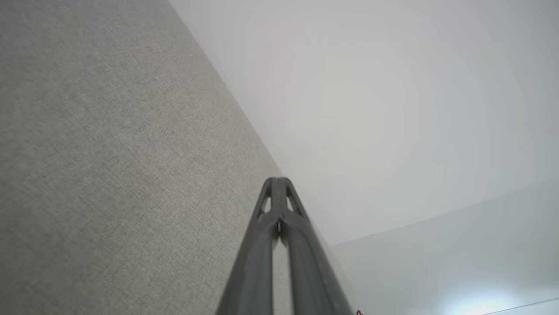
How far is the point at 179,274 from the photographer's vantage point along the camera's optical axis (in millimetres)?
175

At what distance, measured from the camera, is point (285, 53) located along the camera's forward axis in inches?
21.36

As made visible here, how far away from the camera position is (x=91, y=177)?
0.15 metres

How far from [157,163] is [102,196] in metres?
0.06

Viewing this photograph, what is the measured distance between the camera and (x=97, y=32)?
7.96 inches

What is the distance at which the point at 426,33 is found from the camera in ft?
1.46

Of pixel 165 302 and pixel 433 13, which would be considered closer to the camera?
pixel 165 302

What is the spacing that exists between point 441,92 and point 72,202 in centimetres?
66.2

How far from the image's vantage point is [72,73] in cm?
16.4

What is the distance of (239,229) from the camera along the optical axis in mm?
257

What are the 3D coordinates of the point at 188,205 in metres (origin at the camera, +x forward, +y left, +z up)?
(0.208, 0.087, -0.054)

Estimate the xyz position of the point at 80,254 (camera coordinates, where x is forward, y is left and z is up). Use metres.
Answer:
(0.127, 0.123, -0.065)

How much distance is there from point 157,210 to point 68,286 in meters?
0.07

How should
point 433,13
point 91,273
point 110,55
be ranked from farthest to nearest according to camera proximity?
point 433,13 > point 110,55 > point 91,273

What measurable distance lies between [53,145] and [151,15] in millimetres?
250

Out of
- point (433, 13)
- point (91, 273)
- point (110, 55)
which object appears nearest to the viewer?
point (91, 273)

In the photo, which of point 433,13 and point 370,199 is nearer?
point 433,13

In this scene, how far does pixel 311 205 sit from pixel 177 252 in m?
0.67

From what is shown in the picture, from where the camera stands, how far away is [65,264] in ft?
0.39

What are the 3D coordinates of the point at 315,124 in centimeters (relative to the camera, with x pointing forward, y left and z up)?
(62.9, -10.8, 7.3)

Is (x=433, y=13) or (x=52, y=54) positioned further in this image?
(x=433, y=13)

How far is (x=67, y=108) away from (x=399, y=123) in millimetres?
649

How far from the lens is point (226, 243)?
0.23 meters
